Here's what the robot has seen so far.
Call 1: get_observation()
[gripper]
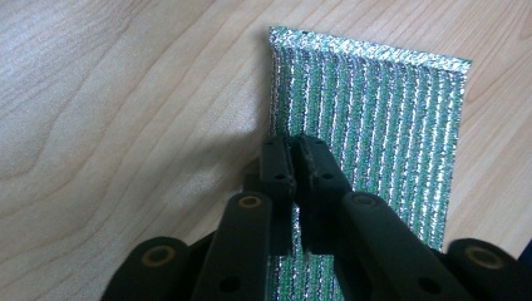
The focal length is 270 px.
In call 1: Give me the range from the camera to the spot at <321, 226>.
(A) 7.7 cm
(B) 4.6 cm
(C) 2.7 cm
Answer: (A)
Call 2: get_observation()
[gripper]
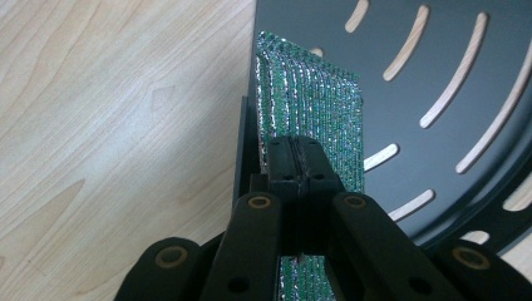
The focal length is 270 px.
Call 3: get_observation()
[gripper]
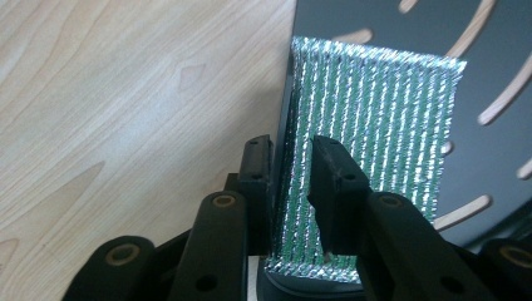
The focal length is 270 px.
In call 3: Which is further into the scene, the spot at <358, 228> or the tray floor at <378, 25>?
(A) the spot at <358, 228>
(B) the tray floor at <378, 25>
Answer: (B)
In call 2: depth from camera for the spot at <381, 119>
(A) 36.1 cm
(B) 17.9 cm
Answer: (B)
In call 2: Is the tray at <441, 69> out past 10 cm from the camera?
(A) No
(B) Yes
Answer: (B)
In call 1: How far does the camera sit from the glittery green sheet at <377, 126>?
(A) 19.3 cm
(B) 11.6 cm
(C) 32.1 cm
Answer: (B)
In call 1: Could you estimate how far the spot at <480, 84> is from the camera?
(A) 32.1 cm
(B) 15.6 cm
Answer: (B)
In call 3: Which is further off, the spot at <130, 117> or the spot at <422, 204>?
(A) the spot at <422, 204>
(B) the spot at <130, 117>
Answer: (B)
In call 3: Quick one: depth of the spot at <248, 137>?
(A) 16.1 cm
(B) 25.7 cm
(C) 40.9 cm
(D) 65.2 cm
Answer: (A)
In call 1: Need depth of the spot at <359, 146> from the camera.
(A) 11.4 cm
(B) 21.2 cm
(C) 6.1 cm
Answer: (A)
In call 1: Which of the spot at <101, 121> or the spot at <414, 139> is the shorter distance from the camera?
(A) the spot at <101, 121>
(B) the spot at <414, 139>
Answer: (A)
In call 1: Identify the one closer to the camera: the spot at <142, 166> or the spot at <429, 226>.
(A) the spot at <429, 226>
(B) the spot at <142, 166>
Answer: (B)
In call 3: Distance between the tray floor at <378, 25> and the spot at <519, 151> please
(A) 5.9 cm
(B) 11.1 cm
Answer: (B)
